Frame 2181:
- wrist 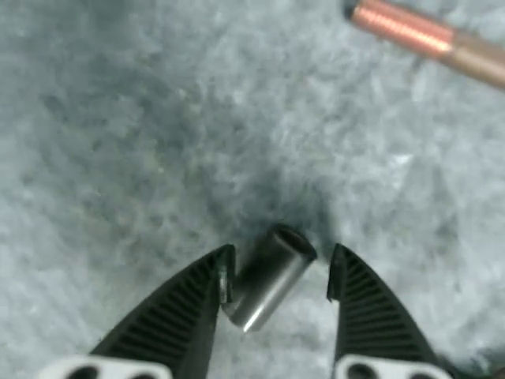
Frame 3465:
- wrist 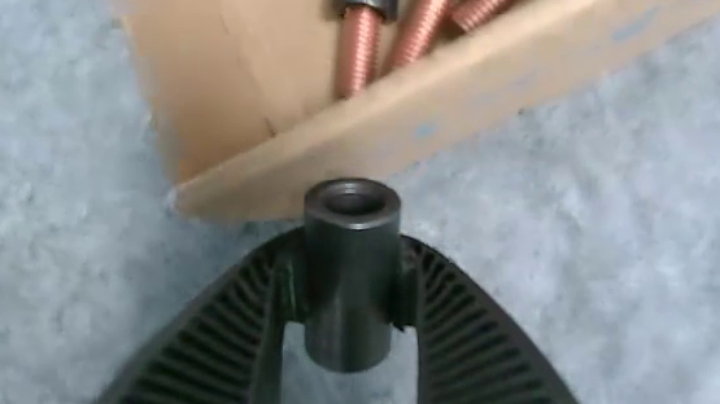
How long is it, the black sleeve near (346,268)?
About 0.039 m
